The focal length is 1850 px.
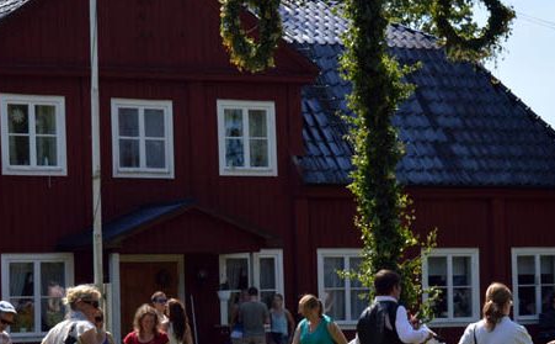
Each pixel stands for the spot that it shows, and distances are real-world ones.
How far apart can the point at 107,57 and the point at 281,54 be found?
136 inches

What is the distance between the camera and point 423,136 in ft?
118

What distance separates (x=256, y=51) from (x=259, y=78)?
36.0 ft

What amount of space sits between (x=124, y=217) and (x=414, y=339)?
51.2 feet

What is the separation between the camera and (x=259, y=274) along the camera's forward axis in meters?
33.1

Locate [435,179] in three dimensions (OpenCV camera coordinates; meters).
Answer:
(2.98, 0.14, 35.02)

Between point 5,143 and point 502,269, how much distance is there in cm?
1080

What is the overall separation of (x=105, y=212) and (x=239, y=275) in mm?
2884

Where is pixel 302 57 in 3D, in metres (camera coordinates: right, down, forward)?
(0.45, -2.08, 33.53)

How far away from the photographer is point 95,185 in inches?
1066

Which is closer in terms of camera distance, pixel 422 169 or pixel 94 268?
pixel 94 268

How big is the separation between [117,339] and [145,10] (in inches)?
225

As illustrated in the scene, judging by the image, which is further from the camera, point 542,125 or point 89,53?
point 542,125

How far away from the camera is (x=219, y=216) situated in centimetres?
3104

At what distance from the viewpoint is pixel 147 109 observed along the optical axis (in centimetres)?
3198

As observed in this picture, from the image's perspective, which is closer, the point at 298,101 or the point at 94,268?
the point at 94,268

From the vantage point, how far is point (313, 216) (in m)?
33.8

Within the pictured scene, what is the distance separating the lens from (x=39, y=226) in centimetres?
3080

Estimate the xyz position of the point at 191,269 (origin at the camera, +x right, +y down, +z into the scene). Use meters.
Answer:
(-1.49, 1.68, 31.93)

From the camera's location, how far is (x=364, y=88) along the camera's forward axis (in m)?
19.8

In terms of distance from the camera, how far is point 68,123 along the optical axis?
1225 inches
